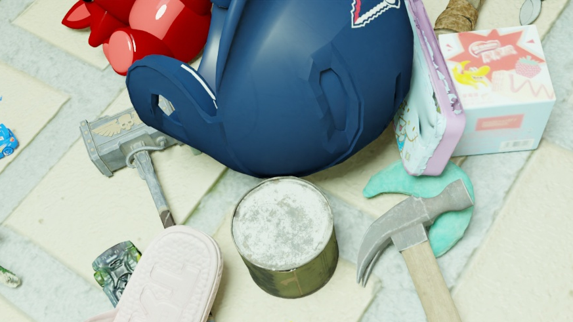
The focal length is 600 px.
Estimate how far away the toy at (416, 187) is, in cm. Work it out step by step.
Edge pixels: (379, 170), (461, 238)
Real span ~ 10.1 cm
Apparent span = sqrt((461 - 379)**2 + (238 - 170)**2) = 107 px
Depth = focal length * real span / apparent span = 600 * 10.1 / 107 = 56.6 cm
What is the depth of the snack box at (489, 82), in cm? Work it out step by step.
Edge pixels: (492, 29), (508, 151)
Real span ~ 12.0 cm
Apparent span = sqrt((508 - 492)**2 + (151 - 29)**2) = 123 px
Depth = focal length * real span / apparent span = 600 * 12.0 / 123 = 58.5 cm
